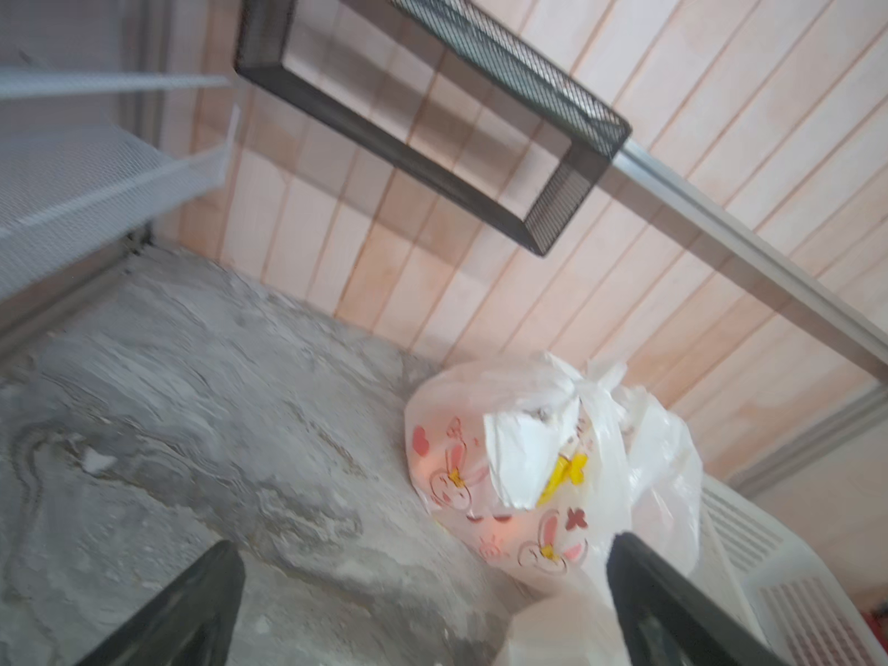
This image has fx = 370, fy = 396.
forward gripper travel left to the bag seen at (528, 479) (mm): 143
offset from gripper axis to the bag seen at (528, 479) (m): 0.075 to the right / 0.125 down
